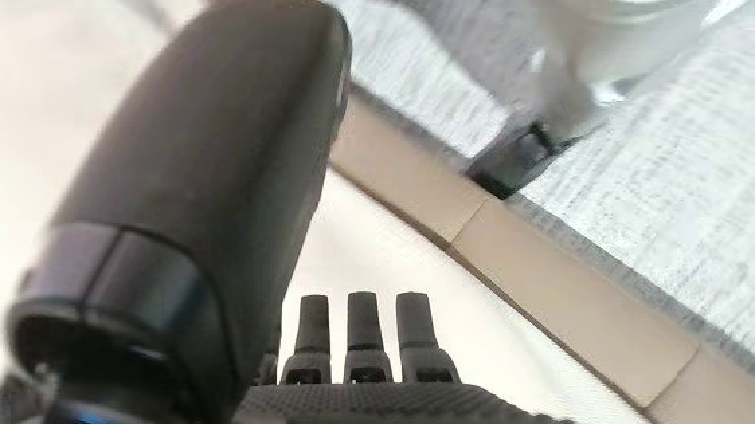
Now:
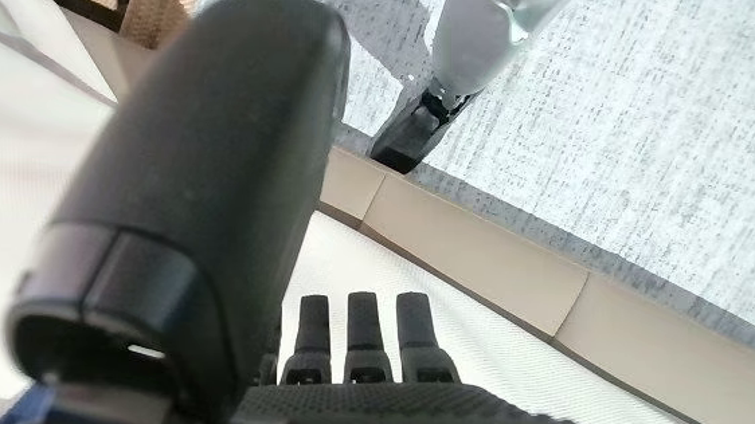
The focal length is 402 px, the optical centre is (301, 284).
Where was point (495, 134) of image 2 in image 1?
[605, 177]
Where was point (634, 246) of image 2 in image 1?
[742, 325]
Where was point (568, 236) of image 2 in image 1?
[669, 300]
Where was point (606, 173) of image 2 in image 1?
[726, 240]
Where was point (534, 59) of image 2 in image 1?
[667, 104]
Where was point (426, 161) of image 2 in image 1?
[523, 192]
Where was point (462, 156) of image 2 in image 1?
[565, 193]
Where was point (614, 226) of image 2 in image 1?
[724, 299]
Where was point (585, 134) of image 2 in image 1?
[709, 194]
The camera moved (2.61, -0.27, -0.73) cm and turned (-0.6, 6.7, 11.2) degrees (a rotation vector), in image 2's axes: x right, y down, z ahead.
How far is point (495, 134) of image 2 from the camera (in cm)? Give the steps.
In image 1: (605, 177)
Lens distortion: small
Corrected for the turn = (605, 177) rotated by (0.6, -6.7, -11.2) degrees = (514, 132)
Parallax in x = 514 - 495 = 19 px
Pixels from centre = 514 - 301 = 213 px
Depth = (focal length * move right - pixels from centre * move ahead) / parallax = (402 * 2.61 - 213 * (-0.73)) / 19 = (1049.22 - (-155.49)) / 19 = 1204.71 / 19 = 63.4 cm
